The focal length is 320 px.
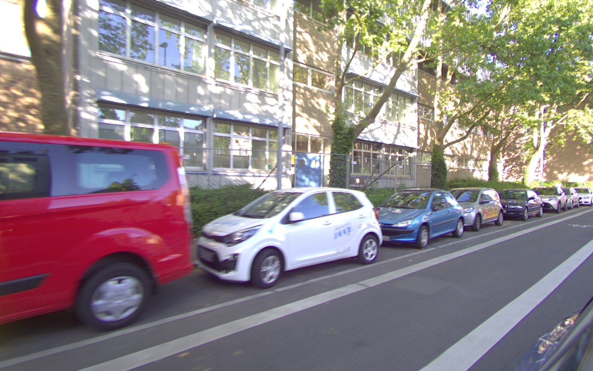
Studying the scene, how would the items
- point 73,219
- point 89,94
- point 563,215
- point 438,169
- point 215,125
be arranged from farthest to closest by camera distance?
1. point 438,169
2. point 563,215
3. point 215,125
4. point 89,94
5. point 73,219

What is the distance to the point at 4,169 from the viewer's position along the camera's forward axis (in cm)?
286

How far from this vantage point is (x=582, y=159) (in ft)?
124

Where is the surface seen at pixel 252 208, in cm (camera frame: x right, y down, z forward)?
(-79, 39, 568)

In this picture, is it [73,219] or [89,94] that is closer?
[73,219]

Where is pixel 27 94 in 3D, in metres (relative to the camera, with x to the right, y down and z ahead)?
(-15.04, -4.92, 17.54)

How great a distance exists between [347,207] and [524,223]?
34.6 ft

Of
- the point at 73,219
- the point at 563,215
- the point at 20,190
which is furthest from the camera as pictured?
the point at 563,215

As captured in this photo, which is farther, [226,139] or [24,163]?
[226,139]

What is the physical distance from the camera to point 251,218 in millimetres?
5002

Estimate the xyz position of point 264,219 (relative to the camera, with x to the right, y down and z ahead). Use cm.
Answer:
(-50, 50, 488)

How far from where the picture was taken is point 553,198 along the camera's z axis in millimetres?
18383

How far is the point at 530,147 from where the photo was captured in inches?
1541

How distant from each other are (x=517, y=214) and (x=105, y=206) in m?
16.0

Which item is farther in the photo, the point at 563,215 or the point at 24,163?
the point at 563,215

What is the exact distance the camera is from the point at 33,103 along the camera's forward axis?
58.4 ft

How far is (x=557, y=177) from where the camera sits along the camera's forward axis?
3957 centimetres

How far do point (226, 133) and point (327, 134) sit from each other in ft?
22.9

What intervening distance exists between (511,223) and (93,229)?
13.9 m

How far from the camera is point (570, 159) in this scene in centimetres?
3861

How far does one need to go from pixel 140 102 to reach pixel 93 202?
921cm

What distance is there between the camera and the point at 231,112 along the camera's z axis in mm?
13706

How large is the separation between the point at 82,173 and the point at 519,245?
30.0ft
